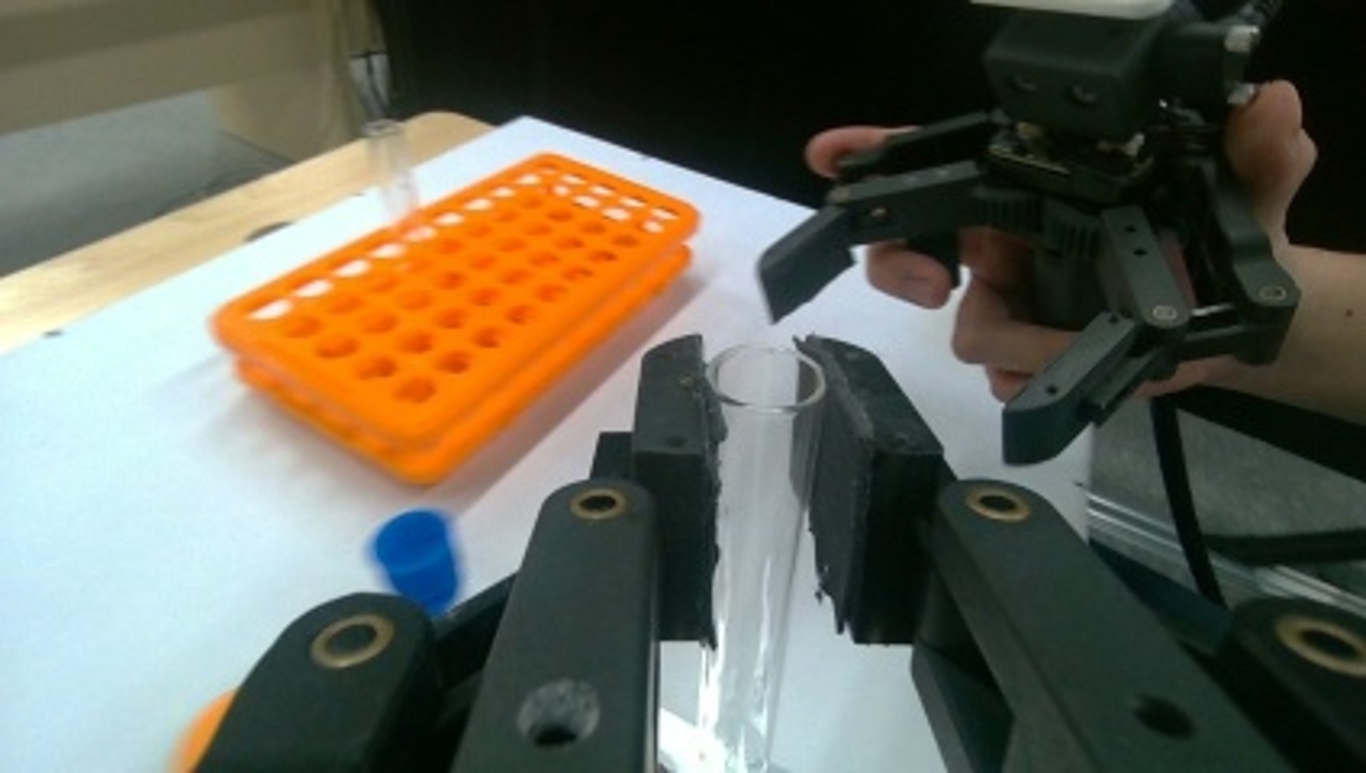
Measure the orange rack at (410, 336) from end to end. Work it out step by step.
Actual size ≈ 24.4 cm
Endpoints: (292, 411), (693, 211)
Apparent size = √((693 − 292)² + (411 − 211)²) = 448 px
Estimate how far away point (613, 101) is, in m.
1.280
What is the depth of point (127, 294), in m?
0.414
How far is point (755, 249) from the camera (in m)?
0.495
